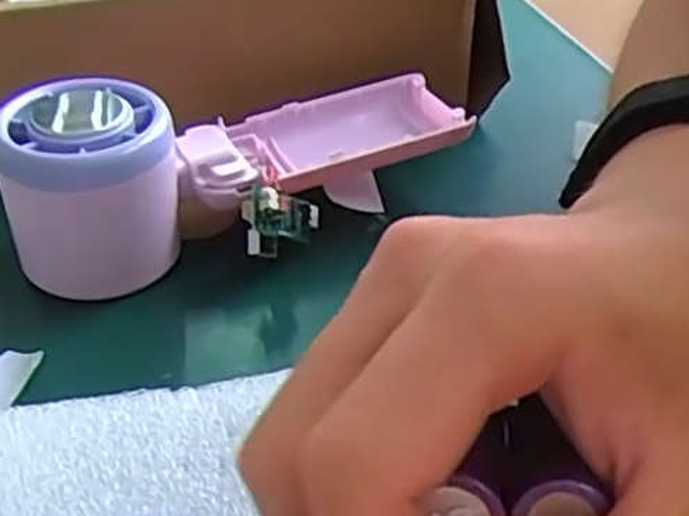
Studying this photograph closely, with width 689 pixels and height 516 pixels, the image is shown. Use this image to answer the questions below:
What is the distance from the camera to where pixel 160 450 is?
219 millimetres

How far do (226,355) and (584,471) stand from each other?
5.66 inches

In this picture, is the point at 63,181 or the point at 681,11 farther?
the point at 681,11

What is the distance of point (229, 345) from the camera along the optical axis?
0.276 meters

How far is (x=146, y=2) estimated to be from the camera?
1.046 ft

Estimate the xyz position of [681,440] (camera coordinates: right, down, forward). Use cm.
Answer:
(5.4, 2.9, 14.3)

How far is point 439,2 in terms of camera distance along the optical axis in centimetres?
36.2

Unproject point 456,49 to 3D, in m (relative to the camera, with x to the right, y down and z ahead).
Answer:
(0.048, -0.090, 0.382)

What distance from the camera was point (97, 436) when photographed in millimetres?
222

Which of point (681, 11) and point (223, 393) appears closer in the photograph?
point (223, 393)

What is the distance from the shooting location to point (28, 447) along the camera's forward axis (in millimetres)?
219

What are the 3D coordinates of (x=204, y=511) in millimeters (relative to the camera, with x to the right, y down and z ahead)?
(-33, 59, 206)

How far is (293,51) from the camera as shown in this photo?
14.32 inches

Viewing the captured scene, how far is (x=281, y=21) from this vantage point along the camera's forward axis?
0.348 m

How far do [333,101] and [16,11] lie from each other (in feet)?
0.391

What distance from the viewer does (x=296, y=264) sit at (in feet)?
0.996

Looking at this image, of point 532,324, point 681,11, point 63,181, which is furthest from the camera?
point 681,11

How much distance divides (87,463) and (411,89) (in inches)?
7.92

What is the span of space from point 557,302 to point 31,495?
0.451 ft

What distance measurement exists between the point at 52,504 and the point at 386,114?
0.203 meters

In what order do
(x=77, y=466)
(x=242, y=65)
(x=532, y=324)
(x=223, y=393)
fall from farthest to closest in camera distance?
1. (x=242, y=65)
2. (x=223, y=393)
3. (x=77, y=466)
4. (x=532, y=324)

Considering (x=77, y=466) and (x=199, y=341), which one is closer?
(x=77, y=466)

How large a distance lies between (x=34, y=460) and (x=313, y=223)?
0.425 ft
